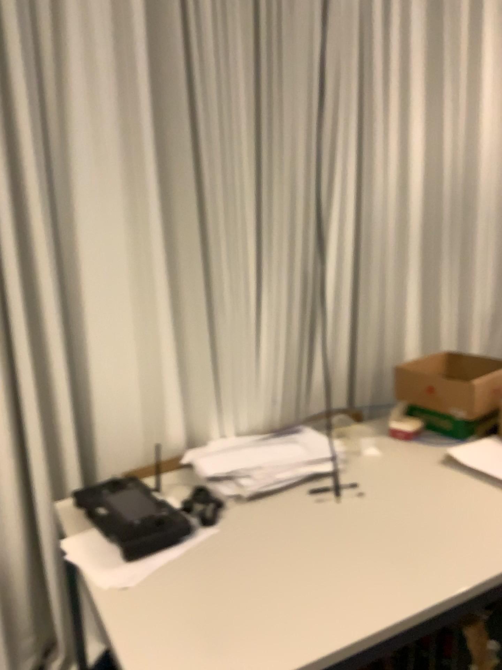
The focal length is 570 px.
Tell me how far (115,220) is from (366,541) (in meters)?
1.11

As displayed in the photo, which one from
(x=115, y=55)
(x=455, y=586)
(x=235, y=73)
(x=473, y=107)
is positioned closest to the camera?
(x=455, y=586)

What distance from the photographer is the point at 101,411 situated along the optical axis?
171cm

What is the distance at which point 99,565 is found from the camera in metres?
1.19

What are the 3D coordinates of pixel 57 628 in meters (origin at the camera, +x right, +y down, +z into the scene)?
(-0.58, 0.88, 1.68)

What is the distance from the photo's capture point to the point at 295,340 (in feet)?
6.59

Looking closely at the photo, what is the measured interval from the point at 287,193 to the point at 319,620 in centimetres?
129

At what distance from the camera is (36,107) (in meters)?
1.51

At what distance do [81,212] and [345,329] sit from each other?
3.43 feet

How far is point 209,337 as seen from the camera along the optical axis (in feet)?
6.08

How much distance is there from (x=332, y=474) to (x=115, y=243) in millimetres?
903

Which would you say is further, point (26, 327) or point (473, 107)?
point (473, 107)

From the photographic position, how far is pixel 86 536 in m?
1.30

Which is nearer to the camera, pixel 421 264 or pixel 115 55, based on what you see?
pixel 115 55

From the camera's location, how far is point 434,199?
2.23 m

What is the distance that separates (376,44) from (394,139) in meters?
0.32

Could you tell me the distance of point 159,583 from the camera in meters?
1.14

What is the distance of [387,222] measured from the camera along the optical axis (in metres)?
2.13

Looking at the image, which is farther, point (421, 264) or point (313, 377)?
point (421, 264)

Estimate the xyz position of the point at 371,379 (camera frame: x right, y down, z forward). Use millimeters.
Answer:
(476, 185, 2258)

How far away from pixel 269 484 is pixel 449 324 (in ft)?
4.19

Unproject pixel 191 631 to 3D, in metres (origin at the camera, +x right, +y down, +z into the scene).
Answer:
(-0.11, 0.53, 1.01)

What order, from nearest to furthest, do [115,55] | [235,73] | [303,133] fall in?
1. [115,55]
2. [235,73]
3. [303,133]
